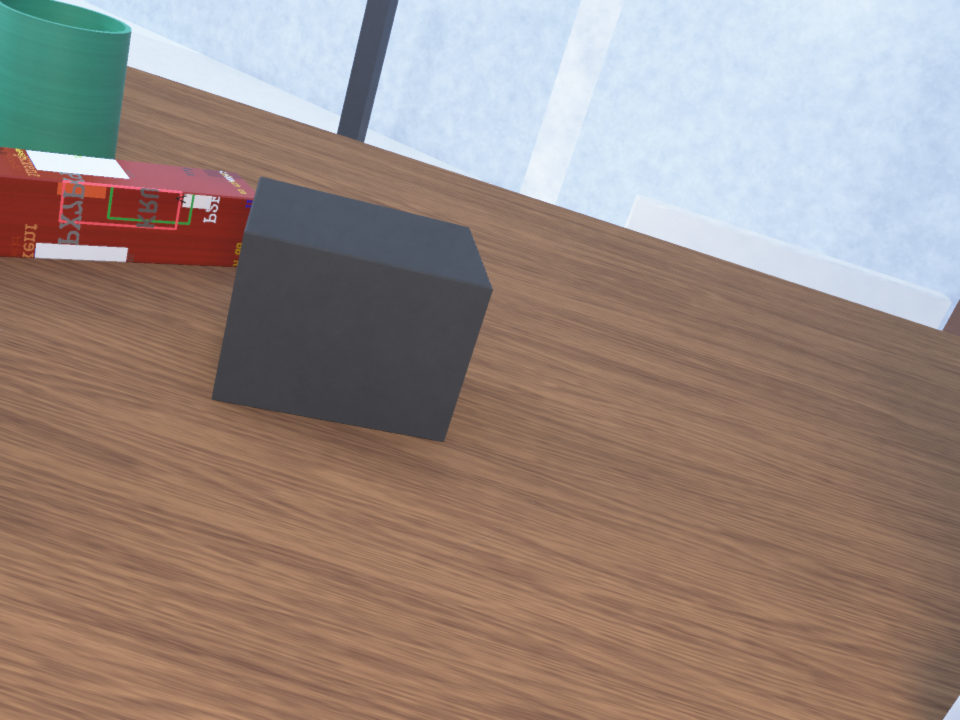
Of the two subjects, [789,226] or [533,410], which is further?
[789,226]

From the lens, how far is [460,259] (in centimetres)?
39.3

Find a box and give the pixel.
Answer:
[351, 313]

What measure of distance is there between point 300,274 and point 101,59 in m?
0.240

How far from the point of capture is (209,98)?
837 millimetres

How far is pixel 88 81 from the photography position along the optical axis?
505mm

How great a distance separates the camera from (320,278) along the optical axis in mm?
361

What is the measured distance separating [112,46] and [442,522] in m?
0.341

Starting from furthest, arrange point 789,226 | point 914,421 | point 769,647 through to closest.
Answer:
1. point 789,226
2. point 914,421
3. point 769,647

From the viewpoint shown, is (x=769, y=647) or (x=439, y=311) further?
(x=439, y=311)

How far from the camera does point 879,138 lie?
3.325 m

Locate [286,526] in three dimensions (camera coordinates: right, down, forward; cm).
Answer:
(-6.8, 5.8, 32.0)

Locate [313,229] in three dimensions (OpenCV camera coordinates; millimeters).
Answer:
(-68, -53, 373)

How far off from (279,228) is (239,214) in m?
0.144

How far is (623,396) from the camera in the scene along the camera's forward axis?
0.507 metres

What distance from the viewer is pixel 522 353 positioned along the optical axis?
52.0cm

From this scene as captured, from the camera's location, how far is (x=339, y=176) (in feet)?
2.405

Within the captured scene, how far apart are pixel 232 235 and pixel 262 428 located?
16.5 centimetres
